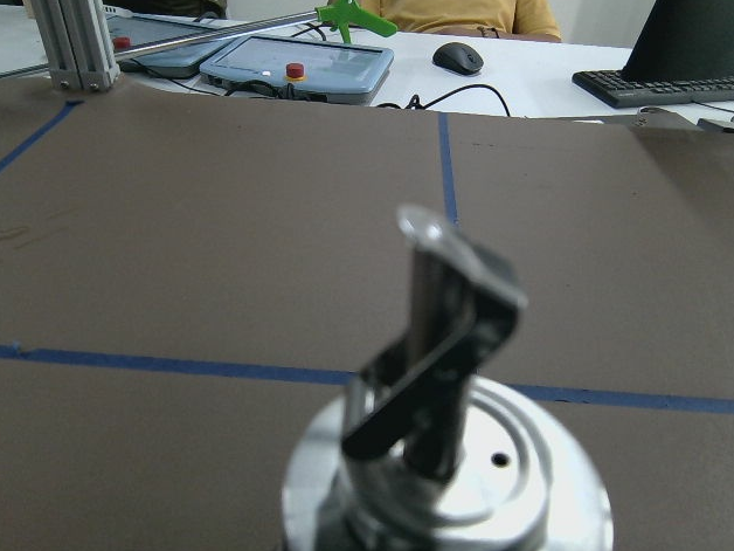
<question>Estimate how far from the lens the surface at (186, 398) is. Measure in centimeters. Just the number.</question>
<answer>29.8</answer>
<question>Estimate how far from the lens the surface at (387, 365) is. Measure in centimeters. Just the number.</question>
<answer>18.8</answer>
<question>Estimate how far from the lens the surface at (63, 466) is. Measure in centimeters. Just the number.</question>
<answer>26.3</answer>
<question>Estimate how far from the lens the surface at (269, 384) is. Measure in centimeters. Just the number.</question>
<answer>30.9</answer>
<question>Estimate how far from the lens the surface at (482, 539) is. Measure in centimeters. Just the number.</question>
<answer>15.6</answer>
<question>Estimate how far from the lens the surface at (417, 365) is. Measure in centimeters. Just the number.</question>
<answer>16.2</answer>
